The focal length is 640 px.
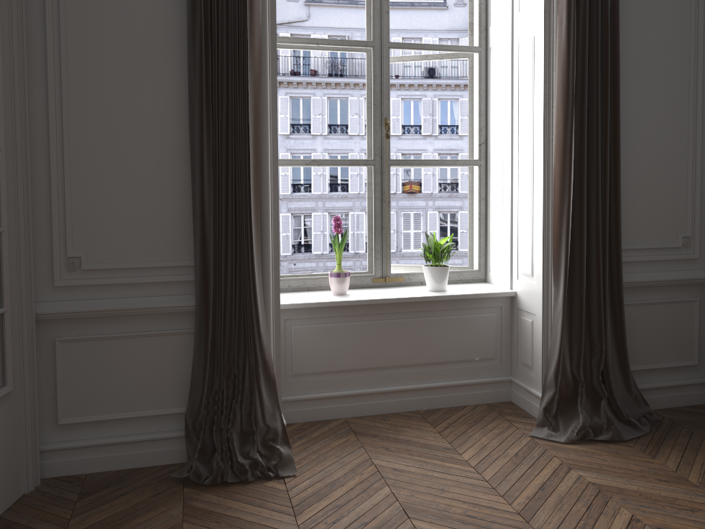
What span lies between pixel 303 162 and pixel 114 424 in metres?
1.77

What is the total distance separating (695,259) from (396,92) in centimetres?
386

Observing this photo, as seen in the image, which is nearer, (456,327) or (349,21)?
(456,327)

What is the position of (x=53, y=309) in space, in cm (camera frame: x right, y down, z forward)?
(-137, 20, 294)

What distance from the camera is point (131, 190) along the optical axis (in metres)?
3.00

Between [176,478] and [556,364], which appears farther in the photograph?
[556,364]

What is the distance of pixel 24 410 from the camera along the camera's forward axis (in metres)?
2.84

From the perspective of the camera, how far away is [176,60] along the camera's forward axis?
9.76 feet

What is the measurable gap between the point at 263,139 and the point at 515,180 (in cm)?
161

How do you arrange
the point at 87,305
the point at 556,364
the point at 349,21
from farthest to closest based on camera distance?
the point at 349,21 > the point at 556,364 > the point at 87,305

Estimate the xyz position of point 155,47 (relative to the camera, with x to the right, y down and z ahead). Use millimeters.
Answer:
(-933, -1025, 2948)

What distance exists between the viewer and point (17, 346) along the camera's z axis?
9.17ft

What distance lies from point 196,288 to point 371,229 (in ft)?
4.69

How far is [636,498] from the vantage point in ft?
9.14

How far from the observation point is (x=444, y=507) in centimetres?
273

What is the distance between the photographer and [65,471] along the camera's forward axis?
3.06 metres

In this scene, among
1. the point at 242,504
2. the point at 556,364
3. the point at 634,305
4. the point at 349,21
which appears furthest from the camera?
the point at 349,21

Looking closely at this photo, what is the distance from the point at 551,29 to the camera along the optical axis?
3.40 meters

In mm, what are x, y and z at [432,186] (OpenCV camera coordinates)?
(882, -863, 6974)

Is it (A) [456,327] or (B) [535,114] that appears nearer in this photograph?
(B) [535,114]

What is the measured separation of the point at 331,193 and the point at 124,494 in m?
4.40

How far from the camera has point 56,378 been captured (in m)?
3.01

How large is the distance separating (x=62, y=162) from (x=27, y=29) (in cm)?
61
